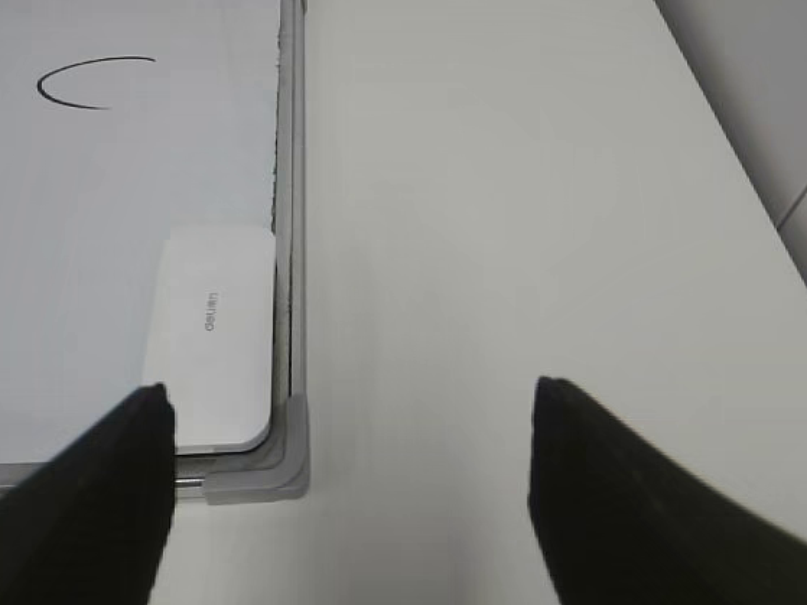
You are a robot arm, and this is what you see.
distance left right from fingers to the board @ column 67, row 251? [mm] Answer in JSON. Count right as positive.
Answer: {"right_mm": -161}
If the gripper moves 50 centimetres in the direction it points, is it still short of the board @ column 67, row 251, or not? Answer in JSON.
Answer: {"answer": false}
